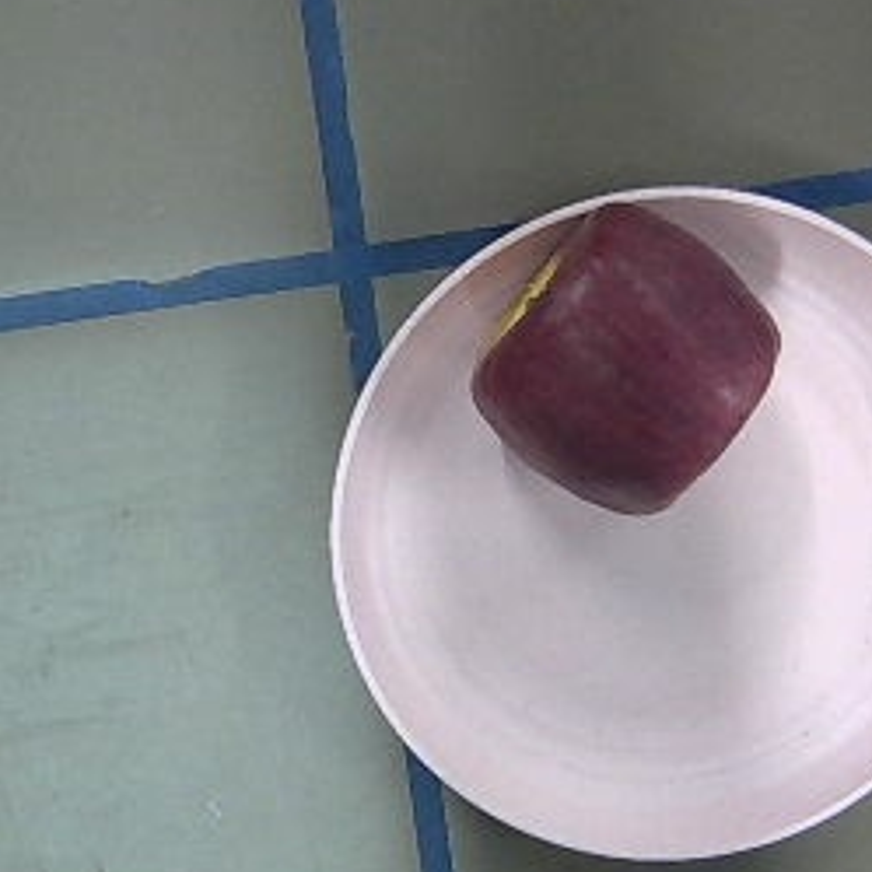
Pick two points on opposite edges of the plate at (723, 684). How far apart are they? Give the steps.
Real size: about 19.7 cm
Opposite edges: (672, 187), (672, 859)
Apparent size = 859 - 187 = 672 px
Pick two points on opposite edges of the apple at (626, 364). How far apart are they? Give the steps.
Real size: about 7.2 cm
Opposite edges: (544, 475), (712, 251)
Apparent size = sqrt((712 - 544)^2 + (475 - 251)^2) = 280 px
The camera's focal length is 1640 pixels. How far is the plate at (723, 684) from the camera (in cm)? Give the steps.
Depth = focal length * real size / apparent size = 1640 * 19.7 / 672 = 48.1 cm
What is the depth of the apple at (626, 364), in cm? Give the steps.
Depth = focal length * real size / apparent size = 1640 * 7.2 / 280 = 42.2 cm
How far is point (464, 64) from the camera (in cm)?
46.9
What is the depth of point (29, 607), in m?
0.496
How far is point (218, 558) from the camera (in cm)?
49.4
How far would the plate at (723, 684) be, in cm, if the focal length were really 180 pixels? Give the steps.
Depth = focal length * real size / apparent size = 180 * 19.7 / 672 = 5.3 cm
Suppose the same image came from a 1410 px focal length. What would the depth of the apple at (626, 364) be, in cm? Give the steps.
Depth = focal length * real size / apparent size = 1410 * 7.2 / 280 = 36.3 cm
